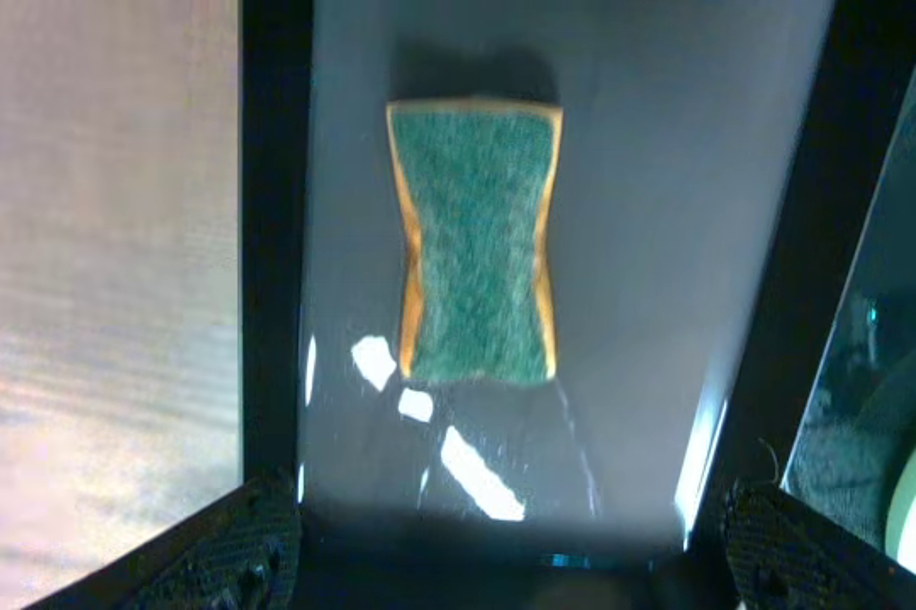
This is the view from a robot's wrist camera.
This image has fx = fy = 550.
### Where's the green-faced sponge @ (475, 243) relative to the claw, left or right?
left

